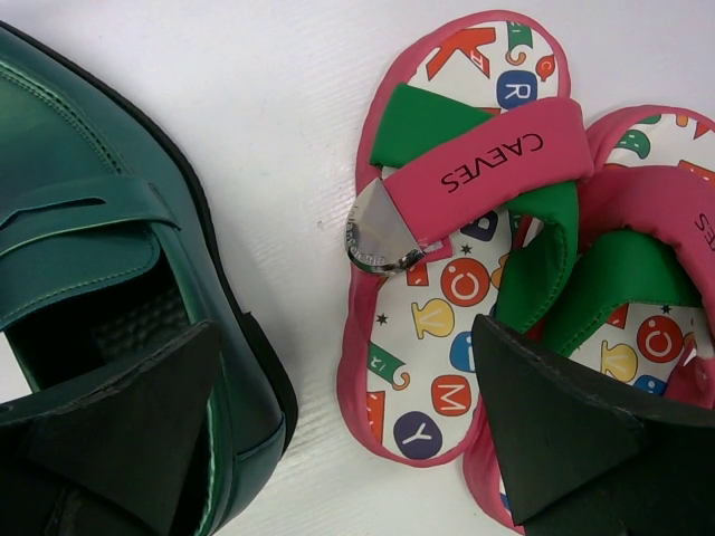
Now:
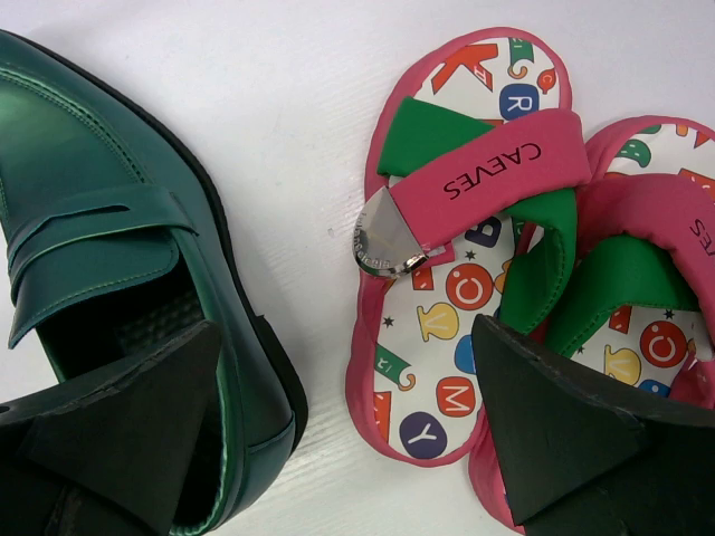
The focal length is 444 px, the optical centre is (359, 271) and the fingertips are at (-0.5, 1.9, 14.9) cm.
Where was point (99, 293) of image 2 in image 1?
[73, 294]
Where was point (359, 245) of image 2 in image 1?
[351, 239]
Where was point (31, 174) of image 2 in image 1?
out of view
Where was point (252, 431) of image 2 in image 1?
[240, 437]
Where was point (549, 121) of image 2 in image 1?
[550, 110]
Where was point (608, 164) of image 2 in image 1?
[607, 155]
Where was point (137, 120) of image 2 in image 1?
[113, 105]
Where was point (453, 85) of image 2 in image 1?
[448, 71]
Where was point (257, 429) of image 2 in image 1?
[246, 434]
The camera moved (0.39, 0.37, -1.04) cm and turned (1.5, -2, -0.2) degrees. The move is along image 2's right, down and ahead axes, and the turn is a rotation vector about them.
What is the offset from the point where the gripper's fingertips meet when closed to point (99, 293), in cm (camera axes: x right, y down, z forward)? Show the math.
In image 1: (73, 294)
Lens distortion: small
With the camera's turn undone = (73, 294) rotated by (-1.5, 2, 0.2) degrees = (94, 304)
Disparity in y = 304 − 293 = 11 px
Pixels from centre = 304 − 271 = 33 px
Depth = (focal length × move down − pixels from centre × move ahead) / disparity = (444 × 0.37 − 33 × (-1.04)) / 11 = (164.28 − (-34.32)) / 11 = 198.6 / 11 = 18.1 cm
Right of the camera ≈ -10.8 cm
Down from the camera ≈ 0.9 cm
From the fingertips = (right, down, depth) − fingertips = (-10.8, 0.9, 18.1) − (-0.5, 1.9, 14.9) = (-10.3, -1.0, 3.2) cm
Between the fingers? no
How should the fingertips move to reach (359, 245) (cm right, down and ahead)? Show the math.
In image 1: (351, 239)
Lens distortion: small
With the camera's turn undone = (351, 239) rotated by (-1.5, 2, 0.2) degrees = (367, 251)
Disparity in x = 367 − 359 = 8 px, too small to triangulate
Estimated depth ≈ 22.1 cm
Right of the camera = (x − centre x) × depth / focal length = (359 − 359) × 22.1 / 444 = 0.0 cm
Down from the camera = (y − centre y) × depth / focal length = (245 − 271) × 22.1 / 444 = -1.3 cm
From the fingertips = (right, down, depth) − fingertips = (0.0, -1.3, 22.1) − (-0.5, 1.9, 14.9) = (0.5, -3.2, 7.2) cm
Between the fingers? no
